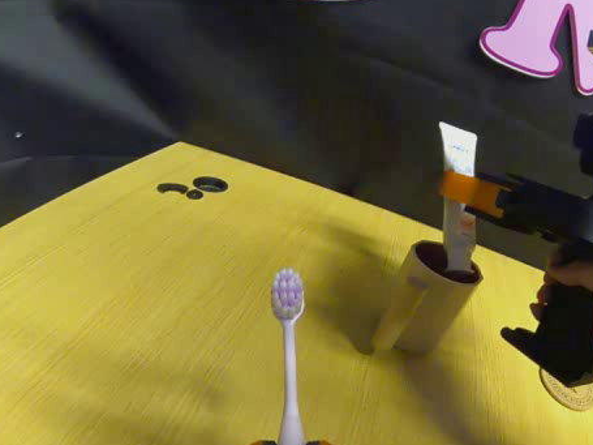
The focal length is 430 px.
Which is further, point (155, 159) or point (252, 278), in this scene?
point (155, 159)

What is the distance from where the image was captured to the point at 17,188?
0.594 meters

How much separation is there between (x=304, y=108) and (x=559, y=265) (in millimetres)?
451

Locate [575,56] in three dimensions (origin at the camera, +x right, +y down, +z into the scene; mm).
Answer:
(360, -259, 418)

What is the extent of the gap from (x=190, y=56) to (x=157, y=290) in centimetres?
41.7

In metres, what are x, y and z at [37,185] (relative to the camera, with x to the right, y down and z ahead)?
(-0.438, -0.083, 0.612)

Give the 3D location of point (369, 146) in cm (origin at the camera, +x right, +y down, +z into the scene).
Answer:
(10.7, -12.8, 60.3)

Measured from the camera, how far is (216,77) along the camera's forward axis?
59.0 centimetres

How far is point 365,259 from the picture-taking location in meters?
0.514

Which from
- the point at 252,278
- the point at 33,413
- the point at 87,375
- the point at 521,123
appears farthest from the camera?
the point at 521,123

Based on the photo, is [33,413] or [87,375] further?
[87,375]

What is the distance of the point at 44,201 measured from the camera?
0.625 m

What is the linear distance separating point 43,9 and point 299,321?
26.08 inches

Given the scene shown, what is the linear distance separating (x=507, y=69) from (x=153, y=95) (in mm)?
523

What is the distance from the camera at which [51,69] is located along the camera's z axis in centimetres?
55.0

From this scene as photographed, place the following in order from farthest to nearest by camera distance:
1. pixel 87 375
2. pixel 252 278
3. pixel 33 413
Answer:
pixel 252 278, pixel 87 375, pixel 33 413

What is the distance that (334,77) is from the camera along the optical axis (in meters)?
0.551

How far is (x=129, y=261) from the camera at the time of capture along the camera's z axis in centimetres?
38.5

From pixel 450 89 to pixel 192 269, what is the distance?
16.47 inches

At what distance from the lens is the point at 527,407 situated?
13.14 inches

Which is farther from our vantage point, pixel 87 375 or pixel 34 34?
pixel 34 34

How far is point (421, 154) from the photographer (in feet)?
1.925

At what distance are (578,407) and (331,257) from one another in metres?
0.360
